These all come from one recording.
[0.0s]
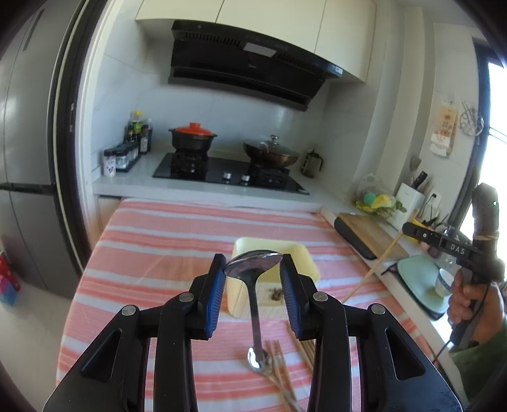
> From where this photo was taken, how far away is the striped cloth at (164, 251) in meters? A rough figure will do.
0.47 m
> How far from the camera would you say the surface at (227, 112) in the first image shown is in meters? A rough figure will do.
1.14 m
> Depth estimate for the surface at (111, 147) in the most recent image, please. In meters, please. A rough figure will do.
0.72 m
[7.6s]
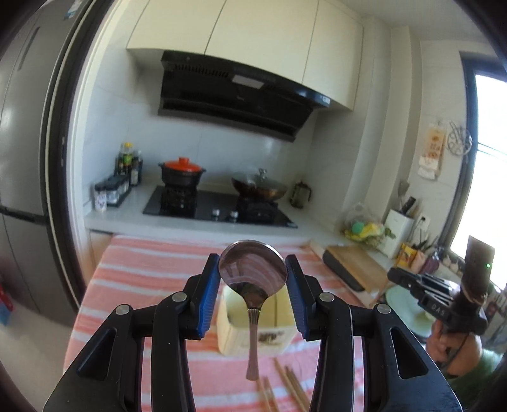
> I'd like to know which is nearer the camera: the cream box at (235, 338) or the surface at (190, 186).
the cream box at (235, 338)
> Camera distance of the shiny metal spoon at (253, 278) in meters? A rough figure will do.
0.11 m
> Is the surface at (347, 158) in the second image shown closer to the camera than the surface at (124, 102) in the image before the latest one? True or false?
false
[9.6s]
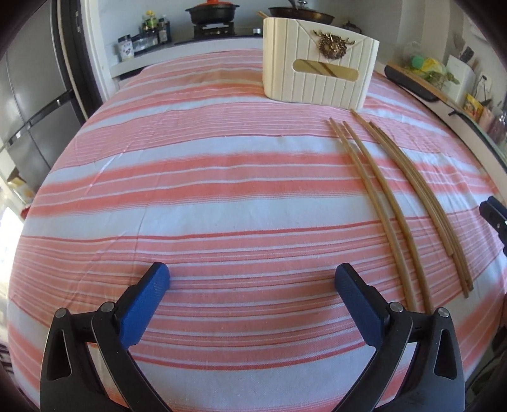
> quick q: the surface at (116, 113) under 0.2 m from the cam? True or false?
false
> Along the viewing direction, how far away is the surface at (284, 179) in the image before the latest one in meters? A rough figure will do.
1.42 m
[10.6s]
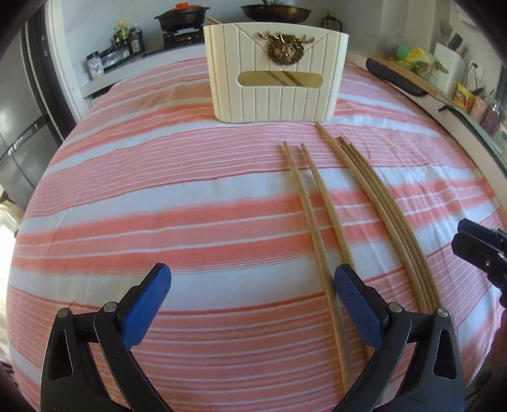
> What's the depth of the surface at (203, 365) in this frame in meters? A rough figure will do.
0.08 m
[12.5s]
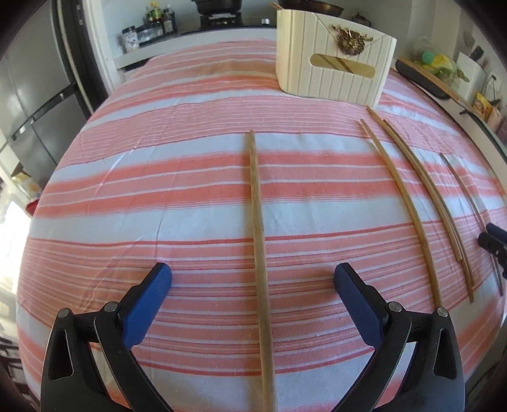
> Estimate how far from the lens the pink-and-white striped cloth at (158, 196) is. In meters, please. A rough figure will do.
0.14 m
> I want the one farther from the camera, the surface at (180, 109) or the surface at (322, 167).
the surface at (180, 109)
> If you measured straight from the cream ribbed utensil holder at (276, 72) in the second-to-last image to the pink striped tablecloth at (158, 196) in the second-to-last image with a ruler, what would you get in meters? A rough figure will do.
0.17 m
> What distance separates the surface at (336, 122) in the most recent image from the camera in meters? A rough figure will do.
0.20 m
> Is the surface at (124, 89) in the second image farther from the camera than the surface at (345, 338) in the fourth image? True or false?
true
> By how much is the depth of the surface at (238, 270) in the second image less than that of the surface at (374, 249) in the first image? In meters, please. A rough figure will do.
0.48 m
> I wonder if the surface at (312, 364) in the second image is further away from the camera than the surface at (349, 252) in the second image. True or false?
false
